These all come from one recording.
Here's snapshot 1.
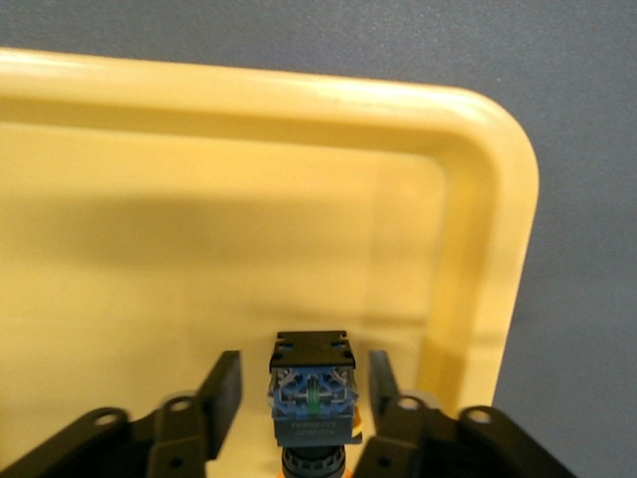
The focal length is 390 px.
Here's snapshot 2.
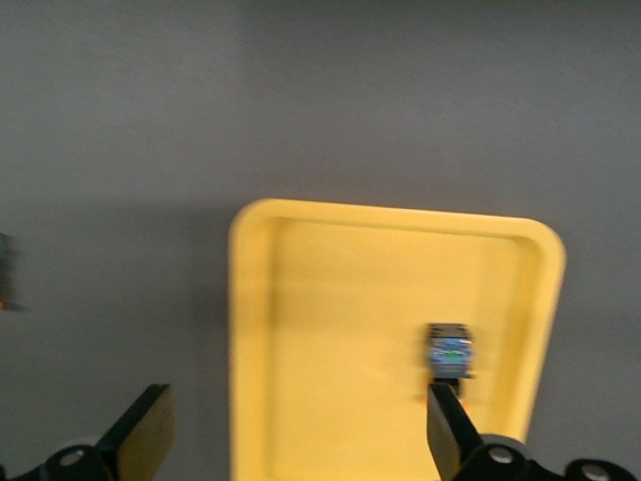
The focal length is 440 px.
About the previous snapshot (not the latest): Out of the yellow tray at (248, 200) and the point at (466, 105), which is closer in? The point at (466, 105).
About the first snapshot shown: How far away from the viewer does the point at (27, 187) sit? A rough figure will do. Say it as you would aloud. One hundred fifty-four millimetres.
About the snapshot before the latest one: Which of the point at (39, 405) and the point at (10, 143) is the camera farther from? The point at (39, 405).
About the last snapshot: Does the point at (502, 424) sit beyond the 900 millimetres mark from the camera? Nope.
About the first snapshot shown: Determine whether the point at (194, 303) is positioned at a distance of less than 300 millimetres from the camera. Yep.
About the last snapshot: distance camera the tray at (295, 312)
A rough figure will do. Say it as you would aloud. Three hundred ninety-six millimetres.
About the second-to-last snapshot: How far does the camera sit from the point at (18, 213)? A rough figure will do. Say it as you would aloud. One hundred fifty-six millimetres.
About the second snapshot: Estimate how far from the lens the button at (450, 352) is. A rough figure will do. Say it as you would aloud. Three hundred sixty-two millimetres.
